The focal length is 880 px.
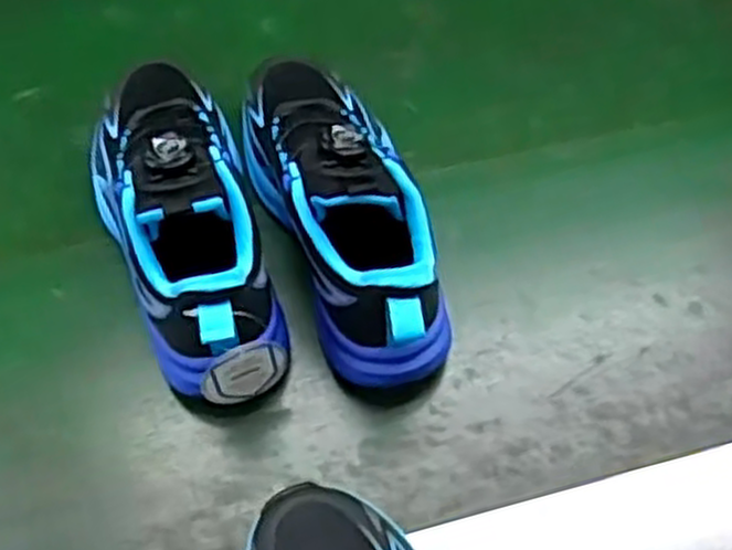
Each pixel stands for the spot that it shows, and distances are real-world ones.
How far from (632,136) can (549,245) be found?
11.3 centimetres

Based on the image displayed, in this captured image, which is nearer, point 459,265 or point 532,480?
point 532,480

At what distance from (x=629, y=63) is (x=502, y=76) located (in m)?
0.094

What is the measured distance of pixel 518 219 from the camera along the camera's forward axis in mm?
588

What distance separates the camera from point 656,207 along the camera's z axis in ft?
1.958

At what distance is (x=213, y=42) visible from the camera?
0.678 meters

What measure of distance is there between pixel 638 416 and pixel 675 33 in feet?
1.012

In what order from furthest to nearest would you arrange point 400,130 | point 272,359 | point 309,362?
point 400,130 → point 309,362 → point 272,359

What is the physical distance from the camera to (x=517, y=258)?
0.576 metres

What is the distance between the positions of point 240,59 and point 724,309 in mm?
390

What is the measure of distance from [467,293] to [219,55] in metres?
0.273

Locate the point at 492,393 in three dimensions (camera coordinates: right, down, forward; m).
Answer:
(0.076, 0.071, 0.525)

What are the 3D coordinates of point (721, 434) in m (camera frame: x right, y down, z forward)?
(0.210, 0.094, 0.516)

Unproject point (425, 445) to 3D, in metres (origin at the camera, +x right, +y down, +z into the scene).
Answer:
(0.034, 0.099, 0.508)

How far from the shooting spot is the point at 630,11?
0.677 metres

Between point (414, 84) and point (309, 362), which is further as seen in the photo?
point (414, 84)

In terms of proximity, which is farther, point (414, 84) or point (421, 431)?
point (414, 84)

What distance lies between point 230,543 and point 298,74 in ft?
0.972

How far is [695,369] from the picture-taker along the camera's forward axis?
0.539 meters

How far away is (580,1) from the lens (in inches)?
27.51

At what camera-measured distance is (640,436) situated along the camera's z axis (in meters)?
0.516

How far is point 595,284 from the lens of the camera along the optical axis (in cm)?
57.0

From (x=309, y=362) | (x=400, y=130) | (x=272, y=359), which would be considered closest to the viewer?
(x=272, y=359)
